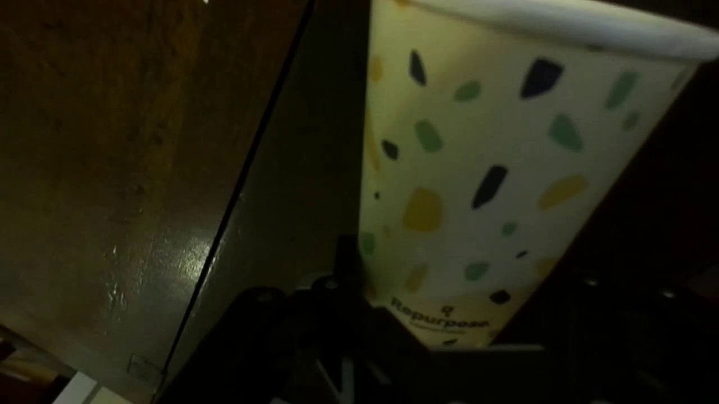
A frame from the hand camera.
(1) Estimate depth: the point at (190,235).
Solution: 10.4 in.
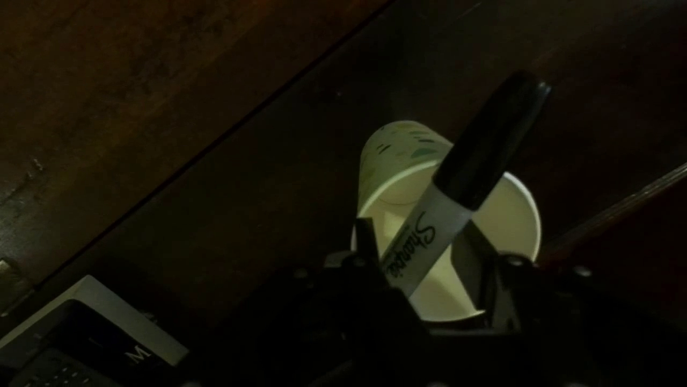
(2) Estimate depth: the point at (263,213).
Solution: 11.6 in.
